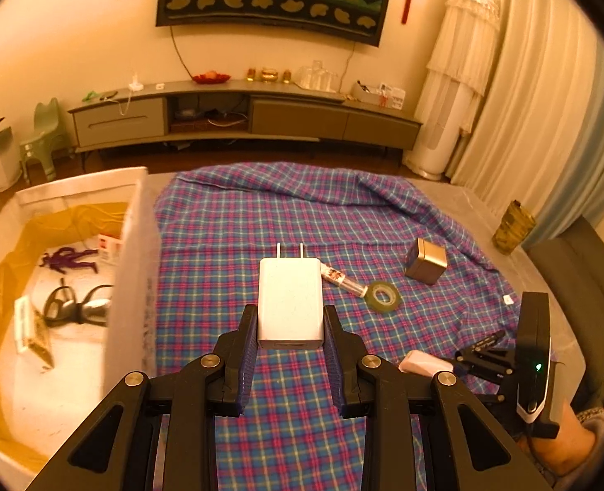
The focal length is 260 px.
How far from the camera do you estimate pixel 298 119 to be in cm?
132.7

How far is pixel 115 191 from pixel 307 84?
4.911ft

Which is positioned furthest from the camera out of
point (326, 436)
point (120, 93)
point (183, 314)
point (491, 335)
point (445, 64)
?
point (445, 64)

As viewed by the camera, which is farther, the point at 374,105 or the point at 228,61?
the point at 374,105

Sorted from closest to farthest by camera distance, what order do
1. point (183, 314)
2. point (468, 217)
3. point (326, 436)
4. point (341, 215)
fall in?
point (326, 436), point (183, 314), point (341, 215), point (468, 217)

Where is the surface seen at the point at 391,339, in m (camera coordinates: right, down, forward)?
(0.108, 0.112, 0.280)

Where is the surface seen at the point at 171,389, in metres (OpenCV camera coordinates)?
(-0.040, 0.045, 0.064)

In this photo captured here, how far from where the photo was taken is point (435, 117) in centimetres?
147.6

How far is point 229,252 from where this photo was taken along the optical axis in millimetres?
329

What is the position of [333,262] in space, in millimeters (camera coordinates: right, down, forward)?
(43, 24, 353)

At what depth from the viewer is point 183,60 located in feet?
3.785

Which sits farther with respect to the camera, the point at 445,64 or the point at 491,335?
the point at 445,64

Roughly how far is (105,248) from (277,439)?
0.982 feet

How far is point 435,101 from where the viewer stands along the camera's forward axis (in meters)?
1.417

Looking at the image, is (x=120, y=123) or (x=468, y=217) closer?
(x=468, y=217)

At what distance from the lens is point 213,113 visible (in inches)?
53.46

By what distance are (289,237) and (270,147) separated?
1.383 meters

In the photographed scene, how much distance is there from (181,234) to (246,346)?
29.4 centimetres

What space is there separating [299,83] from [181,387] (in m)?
1.728

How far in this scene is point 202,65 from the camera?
122.4 cm

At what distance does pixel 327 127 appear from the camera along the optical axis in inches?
55.59

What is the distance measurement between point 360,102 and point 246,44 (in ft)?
2.742

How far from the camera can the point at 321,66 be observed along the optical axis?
133.0 cm
